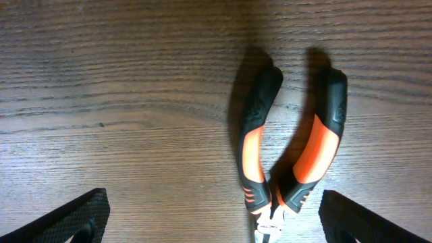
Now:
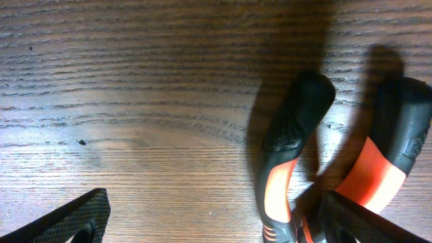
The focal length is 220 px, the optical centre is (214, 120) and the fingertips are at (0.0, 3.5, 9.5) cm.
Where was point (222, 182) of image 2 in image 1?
[211, 156]
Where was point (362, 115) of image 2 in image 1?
[308, 98]
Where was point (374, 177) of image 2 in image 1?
[319, 141]
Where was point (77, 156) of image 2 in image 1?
[96, 137]
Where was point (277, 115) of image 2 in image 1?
[248, 97]
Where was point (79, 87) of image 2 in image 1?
[104, 80]
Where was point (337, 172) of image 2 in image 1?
[299, 145]
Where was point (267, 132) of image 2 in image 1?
[242, 112]
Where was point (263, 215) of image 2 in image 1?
[243, 178]
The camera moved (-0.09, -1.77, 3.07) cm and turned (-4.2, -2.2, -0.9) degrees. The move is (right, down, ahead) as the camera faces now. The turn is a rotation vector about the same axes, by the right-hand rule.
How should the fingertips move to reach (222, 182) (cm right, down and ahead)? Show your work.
Match in image 1: (211, 156)
Lens distortion: small
Without the rotation = (211, 156) rotated by (4.2, 2.2, 0.9) degrees = (219, 140)
Parallax in y = 140 - 182 = -42 px
Pixels from centre = 140 - 120 = 20 px
Depth = (focal length × move down - pixels from centre × move ahead) / parallax = (220 × (-1.77) - 20 × 3.07) / (-42) = (-389.4 - 61.4) / (-42) = -450.8 / (-42) = 10.7 cm
Right of the camera = (x - centre x) × depth / focal length = (222 - 214) × 10.7 / 220 = 0.4 cm
Down from the camera = (y - centre y) × depth / focal length = (182 - 120) × 10.7 / 220 = 3.0 cm
From the fingertips = (right, down, depth) - fingertips = (0.4, 3.0, 10.7) - (0.0, 3.5, 9.5) = (0.4, -0.5, 1.2) cm
If I closed now, would that point be between the fingertips? maybe
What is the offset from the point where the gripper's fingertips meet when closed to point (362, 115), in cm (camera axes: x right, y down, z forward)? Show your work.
Match in image 1: (308, 98)
Lens distortion: small
Without the rotation = (308, 98) rotated by (4.2, 2.2, 0.9) degrees = (320, 83)
Parallax in x = 320 - 362 = -42 px
Pixels from centre = 320 - 214 = 106 px
Depth = (focal length × move right - pixels from centre × move ahead) / parallax = (220 × (-0.09) - 106 × 3.07) / (-42) = (-19.8 - 325.42) / (-42) = -345.22 / (-42) = 8.2 cm
Right of the camera = (x - centre x) × depth / focal length = (362 - 214) × 8.2 / 220 = 5.5 cm
Down from the camera = (y - centre y) × depth / focal length = (115 - 120) × 8.2 / 220 = -0.2 cm
From the fingertips = (right, down, depth) - fingertips = (5.5, -0.2, 8.2) - (0.0, 3.5, 9.5) = (5.5, -3.7, -1.3) cm
If I closed now, would that point be between the fingertips? no
